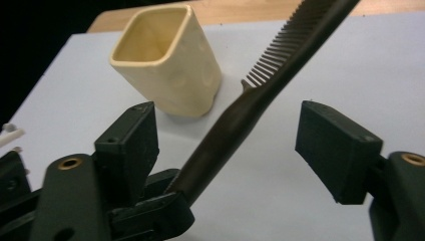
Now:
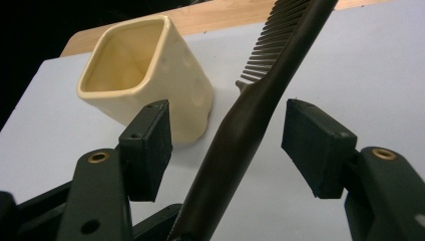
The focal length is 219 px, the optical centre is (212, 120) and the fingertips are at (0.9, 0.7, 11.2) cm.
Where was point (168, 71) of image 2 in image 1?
[185, 51]
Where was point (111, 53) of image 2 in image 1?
[139, 32]
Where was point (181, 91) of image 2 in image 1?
[194, 70]
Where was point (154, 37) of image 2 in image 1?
[177, 23]
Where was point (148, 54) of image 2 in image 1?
[170, 36]
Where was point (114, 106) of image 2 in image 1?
[138, 75]
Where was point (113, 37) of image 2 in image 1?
[143, 19]
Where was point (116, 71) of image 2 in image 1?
[142, 47]
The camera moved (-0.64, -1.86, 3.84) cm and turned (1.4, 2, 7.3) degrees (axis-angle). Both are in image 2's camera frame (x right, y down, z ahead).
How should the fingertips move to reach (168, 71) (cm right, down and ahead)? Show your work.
Match in image 1: (185, 51)
Lens distortion: small
Corrected for the turn = (185, 51) rotated by (-1.4, -2, -7.3) degrees = (169, 61)
Shift in y = 61 − 71 = -10 px
Pixels from centre = 61 − 120 = -59 px
Depth = (focal length × move down − pixels from centre × move ahead) ÷ shift = (219 × (-1.86) − (-59) × 3.84) ÷ (-10) = (-407.34 − (-226.56)) ÷ (-10) = -180.78 ÷ (-10) = 18.1 cm
Right of the camera = (x − centre x) × depth ÷ focal length = (168 − 212) × 18.1 ÷ 219 = -3.6 cm
Down from the camera = (y − centre y) × depth ÷ focal length = (71 − 120) × 18.1 ÷ 219 = -4.0 cm
From the fingertips = (right, down, depth) − fingertips = (-3.6, -4.0, 18.1) − (0.9, 0.7, 11.2) = (-4.5, -4.7, 6.9) cm
Between the fingers? no
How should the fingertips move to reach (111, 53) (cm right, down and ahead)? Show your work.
Match in image 1: (139, 32)
Lens distortion: small
Corrected for the turn = (139, 32) rotated by (-1.4, -2, -7.3) degrees = (121, 48)
Shift in x = 121 − 111 = 10 px
Pixels from centre = 121 − 212 = -91 px
Depth = (focal length × move right − pixels from centre × move ahead) ÷ shift = (219 × (-0.64) − (-91) × 3.84) ÷ 10 = (-140.16 − (-349.44)) ÷ 10 = 209.28 ÷ 10 = 20.9 cm
Right of the camera = (x − centre x) × depth ÷ focal length = (111 − 212) × 20.9 ÷ 219 = -9.6 cm
Down from the camera = (y − centre y) × depth ÷ focal length = (53 − 120) × 20.9 ÷ 219 = -6.4 cm
From the fingertips = (right, down, depth) − fingertips = (-9.6, -6.4, 20.9) − (0.9, 0.7, 11.2) = (-10.5, -7.1, 9.7) cm
Between the fingers? no
